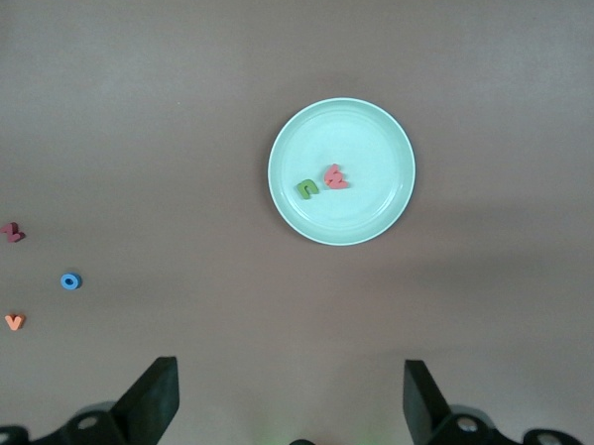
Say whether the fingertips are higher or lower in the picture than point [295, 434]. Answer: higher
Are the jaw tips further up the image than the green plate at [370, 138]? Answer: no
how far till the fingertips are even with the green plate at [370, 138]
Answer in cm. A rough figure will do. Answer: 38 centimeters
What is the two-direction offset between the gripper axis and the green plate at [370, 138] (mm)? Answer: 83 millimeters to the right and 140 millimeters up
